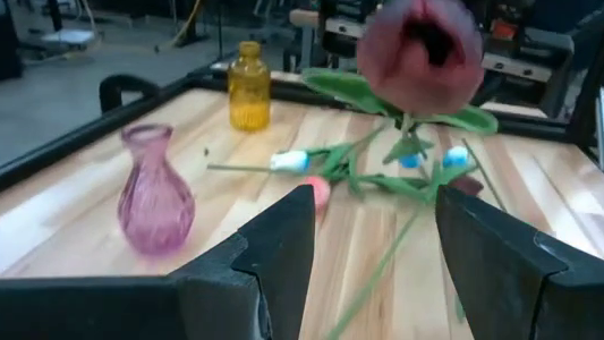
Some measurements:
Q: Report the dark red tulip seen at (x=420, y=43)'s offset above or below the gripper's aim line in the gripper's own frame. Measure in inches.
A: up 1.5 in
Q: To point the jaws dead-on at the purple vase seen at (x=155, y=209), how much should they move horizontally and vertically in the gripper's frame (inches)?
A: left 6.4 in, down 3.9 in
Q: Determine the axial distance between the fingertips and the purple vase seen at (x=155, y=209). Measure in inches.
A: about 6.3 in
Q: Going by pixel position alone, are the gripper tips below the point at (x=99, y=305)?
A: no
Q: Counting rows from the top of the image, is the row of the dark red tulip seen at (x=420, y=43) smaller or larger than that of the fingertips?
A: smaller
